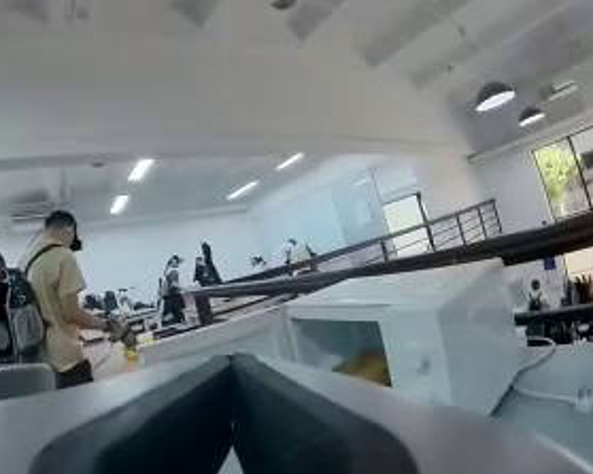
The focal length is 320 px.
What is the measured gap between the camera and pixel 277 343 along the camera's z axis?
2.556 ft

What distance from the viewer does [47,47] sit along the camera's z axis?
177.1 cm

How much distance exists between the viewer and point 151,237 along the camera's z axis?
4.813 metres

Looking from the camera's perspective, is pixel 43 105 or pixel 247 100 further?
pixel 247 100

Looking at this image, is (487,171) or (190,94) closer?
(190,94)

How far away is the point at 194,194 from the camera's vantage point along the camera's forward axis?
4863 millimetres

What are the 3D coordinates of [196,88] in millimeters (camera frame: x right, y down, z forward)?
(-852, -1313, 2545)

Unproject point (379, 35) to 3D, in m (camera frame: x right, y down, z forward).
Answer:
(1.167, -2.576, 3.745)

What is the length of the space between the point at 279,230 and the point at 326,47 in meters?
2.889

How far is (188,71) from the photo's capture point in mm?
2509

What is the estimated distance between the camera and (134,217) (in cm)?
469.8

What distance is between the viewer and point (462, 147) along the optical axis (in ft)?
17.391

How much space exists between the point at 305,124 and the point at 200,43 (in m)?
1.333

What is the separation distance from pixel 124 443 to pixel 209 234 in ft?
17.177

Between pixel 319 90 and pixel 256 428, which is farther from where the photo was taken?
pixel 319 90

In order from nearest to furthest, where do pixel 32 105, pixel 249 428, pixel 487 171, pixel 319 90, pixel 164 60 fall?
pixel 249 428 → pixel 32 105 → pixel 164 60 → pixel 319 90 → pixel 487 171

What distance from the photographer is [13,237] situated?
404.9 cm

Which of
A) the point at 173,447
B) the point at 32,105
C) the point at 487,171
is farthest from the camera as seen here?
the point at 487,171

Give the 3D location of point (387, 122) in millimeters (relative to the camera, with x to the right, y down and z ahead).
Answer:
(1244, -1489, 4118)

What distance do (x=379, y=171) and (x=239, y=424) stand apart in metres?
5.404

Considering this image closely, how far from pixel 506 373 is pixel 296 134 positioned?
2926mm

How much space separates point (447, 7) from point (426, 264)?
3.746 m

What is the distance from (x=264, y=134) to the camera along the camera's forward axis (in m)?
2.933
